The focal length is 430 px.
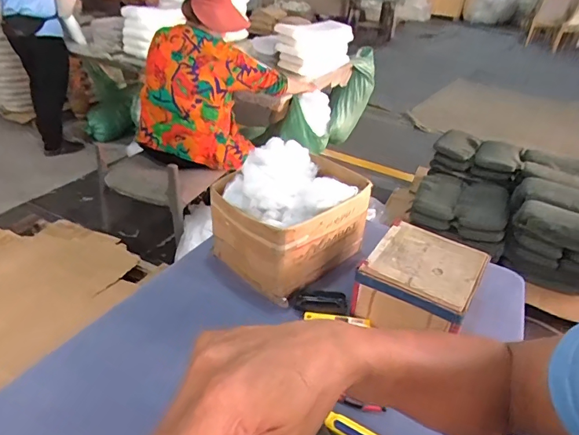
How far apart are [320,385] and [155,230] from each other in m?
2.283

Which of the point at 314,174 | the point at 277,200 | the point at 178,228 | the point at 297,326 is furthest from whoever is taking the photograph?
the point at 178,228

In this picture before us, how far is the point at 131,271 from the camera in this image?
6.394 ft

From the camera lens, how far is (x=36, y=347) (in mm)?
1629

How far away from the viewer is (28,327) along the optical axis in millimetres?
1709

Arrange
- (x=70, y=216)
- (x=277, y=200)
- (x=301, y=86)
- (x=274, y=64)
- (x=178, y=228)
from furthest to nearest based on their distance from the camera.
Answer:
(x=274, y=64) > (x=70, y=216) > (x=301, y=86) > (x=178, y=228) > (x=277, y=200)

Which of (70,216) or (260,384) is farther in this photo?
(70,216)

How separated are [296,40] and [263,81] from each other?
1.715ft

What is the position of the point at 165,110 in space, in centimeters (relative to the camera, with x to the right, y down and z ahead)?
(-56.6, -48.9, 197.4)

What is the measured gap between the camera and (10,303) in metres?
1.801

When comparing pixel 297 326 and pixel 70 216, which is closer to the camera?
pixel 297 326

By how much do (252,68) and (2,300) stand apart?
4.860 ft

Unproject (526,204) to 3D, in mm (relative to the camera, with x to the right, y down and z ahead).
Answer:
(1070, -59, 1947)

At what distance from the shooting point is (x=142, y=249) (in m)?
2.484

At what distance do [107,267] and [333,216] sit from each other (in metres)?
1.418

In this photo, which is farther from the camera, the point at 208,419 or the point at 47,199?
the point at 47,199

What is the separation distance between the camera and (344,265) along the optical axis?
1032 mm

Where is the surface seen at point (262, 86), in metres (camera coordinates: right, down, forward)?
(-0.131, -0.635, 2.099)

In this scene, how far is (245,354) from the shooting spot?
23.0 cm

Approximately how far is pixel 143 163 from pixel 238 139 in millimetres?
477

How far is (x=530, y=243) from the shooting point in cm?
187.5

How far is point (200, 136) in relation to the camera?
6.730 feet

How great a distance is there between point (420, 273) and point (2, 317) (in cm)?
169.2
